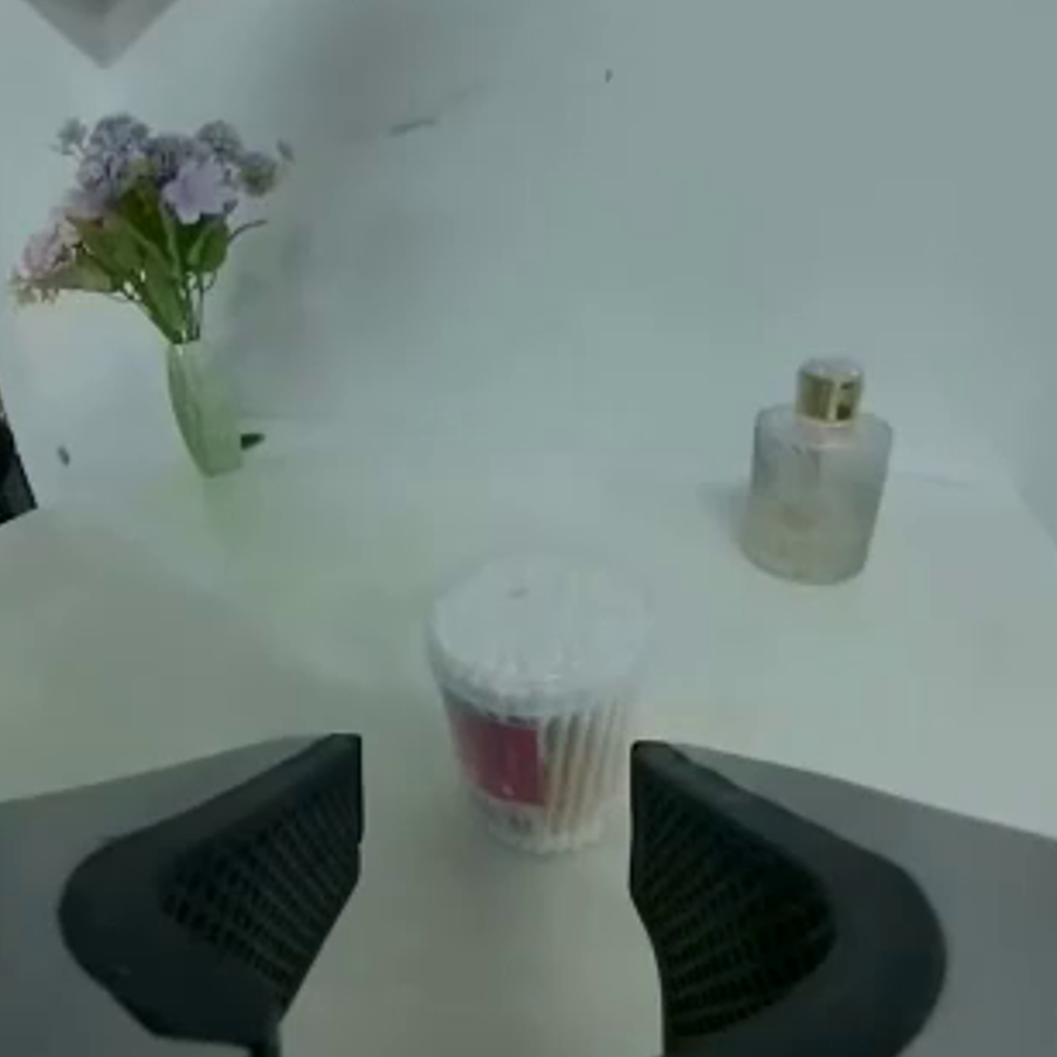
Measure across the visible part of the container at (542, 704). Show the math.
Physical span ~ 4.4 cm
Edge pixels: (445, 702), (635, 702)
Span in the image = 635 - 445 = 190 px
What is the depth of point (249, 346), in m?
0.598
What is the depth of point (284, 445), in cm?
52.4
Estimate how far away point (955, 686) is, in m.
0.161
